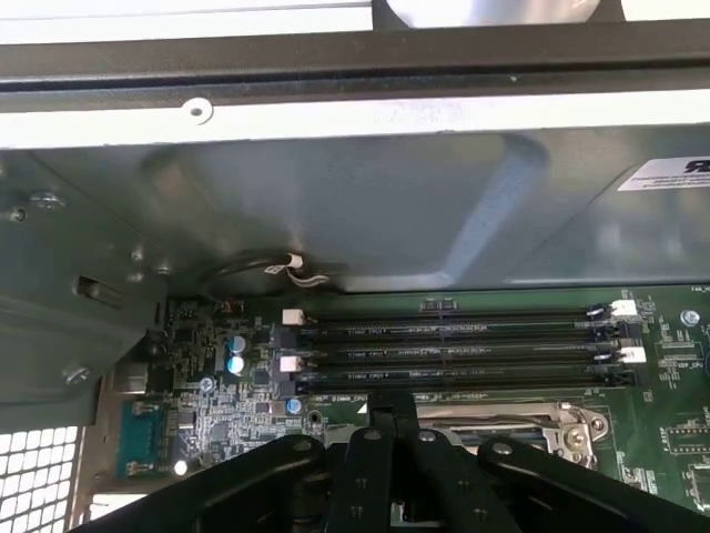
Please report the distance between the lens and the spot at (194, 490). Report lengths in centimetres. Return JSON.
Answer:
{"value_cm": 8.8}
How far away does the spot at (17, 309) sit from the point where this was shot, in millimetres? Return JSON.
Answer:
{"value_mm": 104}
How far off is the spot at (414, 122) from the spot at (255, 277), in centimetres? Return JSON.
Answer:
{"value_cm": 12.9}
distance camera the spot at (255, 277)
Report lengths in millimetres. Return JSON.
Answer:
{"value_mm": 183}
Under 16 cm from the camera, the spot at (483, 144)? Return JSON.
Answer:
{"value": true}
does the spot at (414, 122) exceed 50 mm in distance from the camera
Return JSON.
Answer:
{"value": true}
